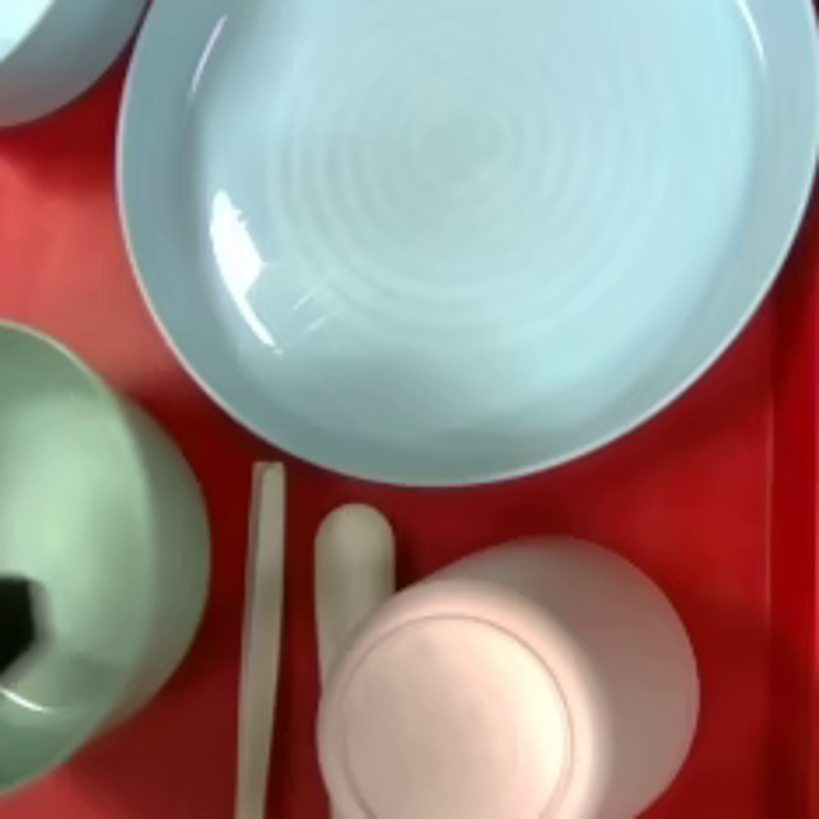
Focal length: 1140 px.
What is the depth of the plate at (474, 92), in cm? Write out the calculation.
True size: about 18.4 cm
Edge pixels: (120, 148), (817, 148)
Size in the image = 817 - 120 = 697 px
Depth = focal length * true size / size in the image = 1140 * 18.4 / 697 = 30.1 cm
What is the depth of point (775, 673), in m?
0.273
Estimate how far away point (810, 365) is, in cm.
26.8
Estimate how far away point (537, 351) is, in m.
0.294
